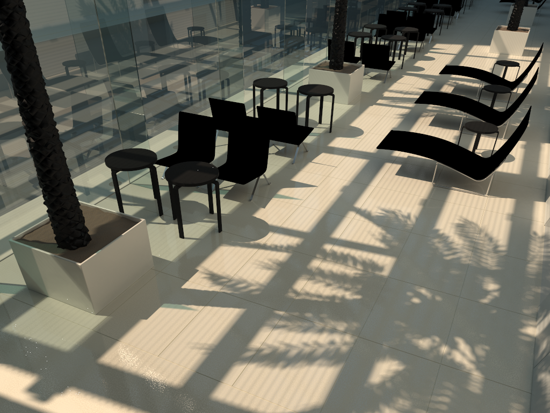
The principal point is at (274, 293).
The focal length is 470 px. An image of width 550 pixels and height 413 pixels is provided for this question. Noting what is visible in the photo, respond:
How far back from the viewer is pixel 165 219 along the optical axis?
21.4 ft

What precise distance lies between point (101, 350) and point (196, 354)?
0.93m

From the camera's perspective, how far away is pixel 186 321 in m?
4.89

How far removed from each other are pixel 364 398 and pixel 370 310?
121 centimetres

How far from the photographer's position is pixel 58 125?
19.3ft

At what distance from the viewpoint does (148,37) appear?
6.86m

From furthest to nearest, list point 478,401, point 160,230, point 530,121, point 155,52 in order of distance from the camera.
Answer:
1. point 530,121
2. point 155,52
3. point 160,230
4. point 478,401

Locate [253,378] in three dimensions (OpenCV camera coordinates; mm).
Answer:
(-200, 776, 4305)

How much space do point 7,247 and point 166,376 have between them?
118 inches

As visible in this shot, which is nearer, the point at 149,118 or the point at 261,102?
the point at 149,118

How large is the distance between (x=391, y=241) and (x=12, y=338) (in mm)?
4562

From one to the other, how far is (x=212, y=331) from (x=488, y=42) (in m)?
16.9

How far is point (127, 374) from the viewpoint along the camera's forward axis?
4.32 meters

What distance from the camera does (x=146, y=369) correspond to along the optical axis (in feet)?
14.3

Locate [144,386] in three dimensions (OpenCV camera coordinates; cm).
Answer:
(-118, 84, 421)

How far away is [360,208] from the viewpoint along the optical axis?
6847mm

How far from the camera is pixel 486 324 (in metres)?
4.92

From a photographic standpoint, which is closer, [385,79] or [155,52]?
[155,52]

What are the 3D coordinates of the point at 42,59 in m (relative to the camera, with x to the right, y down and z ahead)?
(-2.70, -2.72, 5.45)

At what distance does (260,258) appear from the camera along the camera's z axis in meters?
5.82

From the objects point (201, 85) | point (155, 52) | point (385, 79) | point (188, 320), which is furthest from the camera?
point (385, 79)

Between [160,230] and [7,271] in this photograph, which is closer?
[7,271]

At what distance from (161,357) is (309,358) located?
141cm
